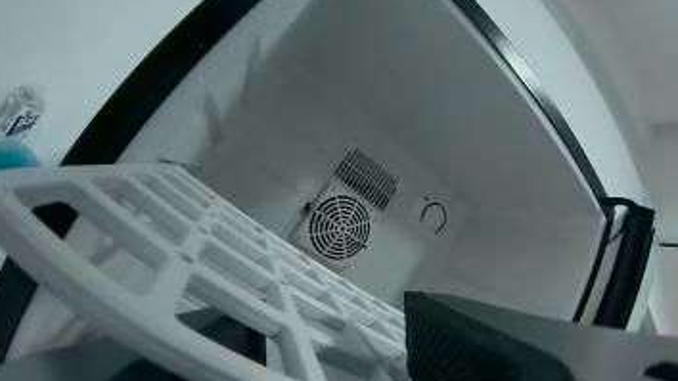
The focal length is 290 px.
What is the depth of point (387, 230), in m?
0.378
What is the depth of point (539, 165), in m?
0.248
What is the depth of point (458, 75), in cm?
22.3
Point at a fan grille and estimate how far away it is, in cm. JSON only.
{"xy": [338, 228], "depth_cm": 34.7}
